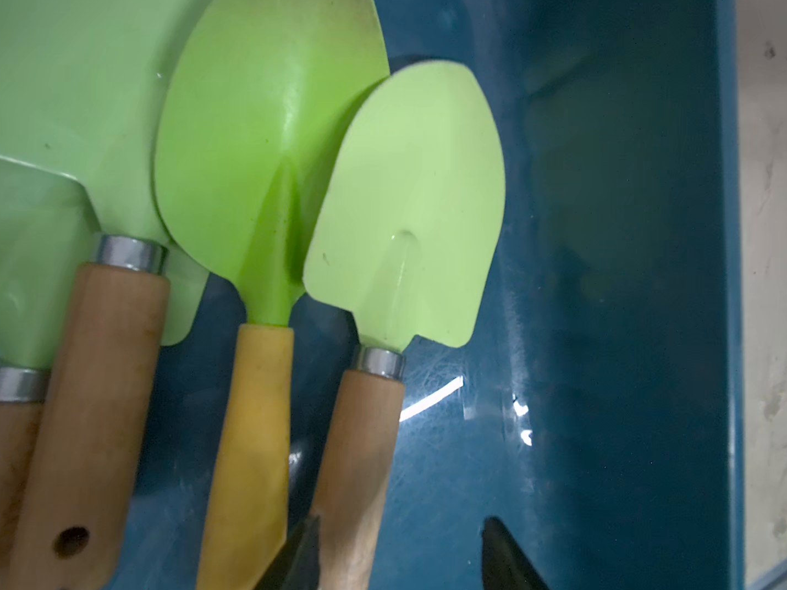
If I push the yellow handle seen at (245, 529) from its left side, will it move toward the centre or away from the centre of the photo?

toward the centre

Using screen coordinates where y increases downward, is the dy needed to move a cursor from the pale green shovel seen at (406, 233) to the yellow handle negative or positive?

positive

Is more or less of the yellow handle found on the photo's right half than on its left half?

less

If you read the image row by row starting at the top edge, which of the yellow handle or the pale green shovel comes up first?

the pale green shovel

